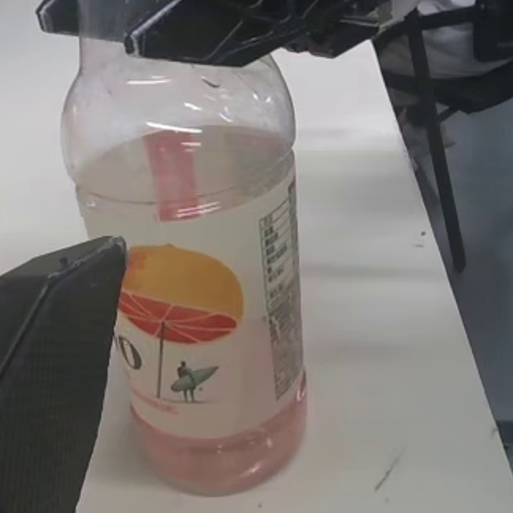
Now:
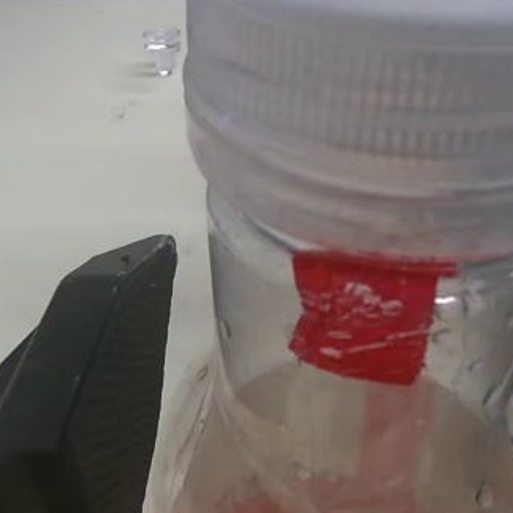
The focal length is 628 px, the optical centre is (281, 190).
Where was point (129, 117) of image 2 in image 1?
hidden
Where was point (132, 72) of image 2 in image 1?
hidden
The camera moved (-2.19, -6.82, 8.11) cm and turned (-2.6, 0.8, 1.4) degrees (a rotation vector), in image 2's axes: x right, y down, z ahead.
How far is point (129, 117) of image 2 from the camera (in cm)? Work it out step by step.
In image 1: hidden, so can't triangulate
Estimated depth ≈ 42.0 cm
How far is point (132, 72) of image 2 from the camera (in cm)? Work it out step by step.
In image 1: hidden, so can't triangulate
Estimated depth ≈ 47.4 cm
